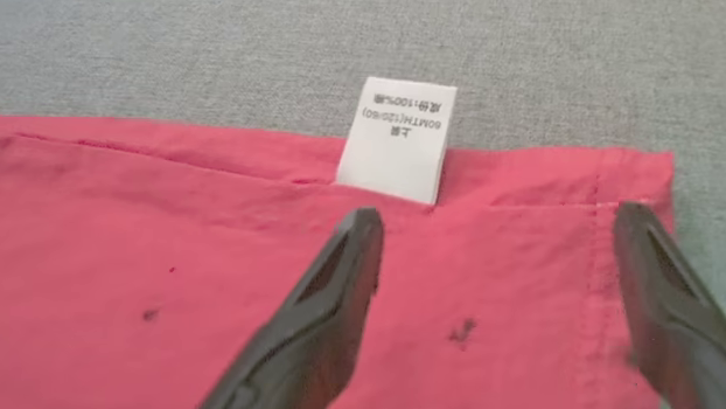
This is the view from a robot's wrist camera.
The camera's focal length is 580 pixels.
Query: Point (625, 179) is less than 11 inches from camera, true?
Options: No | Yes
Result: Yes
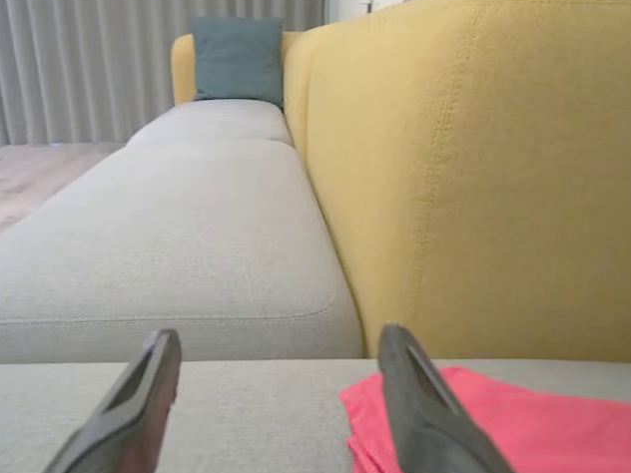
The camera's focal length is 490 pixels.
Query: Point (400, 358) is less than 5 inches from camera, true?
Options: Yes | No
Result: Yes
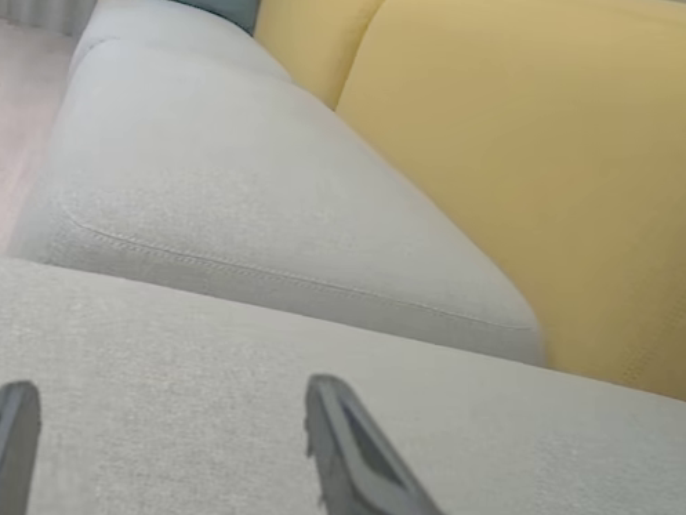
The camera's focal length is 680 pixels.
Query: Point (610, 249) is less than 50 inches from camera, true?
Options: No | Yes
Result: Yes
